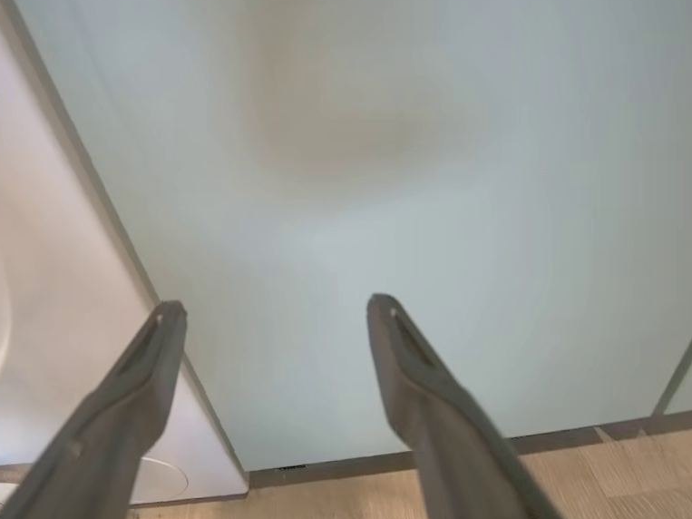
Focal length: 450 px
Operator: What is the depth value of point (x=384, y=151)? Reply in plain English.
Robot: Looks like 10.2 inches.
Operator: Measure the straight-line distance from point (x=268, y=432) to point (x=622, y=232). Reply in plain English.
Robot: ~13.2 inches
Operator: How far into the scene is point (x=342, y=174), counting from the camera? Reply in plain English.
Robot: Its depth is about 10.3 inches.
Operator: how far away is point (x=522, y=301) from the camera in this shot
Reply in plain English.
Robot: About 13.9 inches.
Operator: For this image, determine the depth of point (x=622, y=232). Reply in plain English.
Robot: Its depth is about 12.8 inches.
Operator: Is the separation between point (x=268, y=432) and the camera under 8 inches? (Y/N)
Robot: N.
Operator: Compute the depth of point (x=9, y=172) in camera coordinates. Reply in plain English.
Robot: Maybe 8.9 inches.
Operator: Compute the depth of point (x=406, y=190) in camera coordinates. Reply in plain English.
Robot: 10.9 inches.
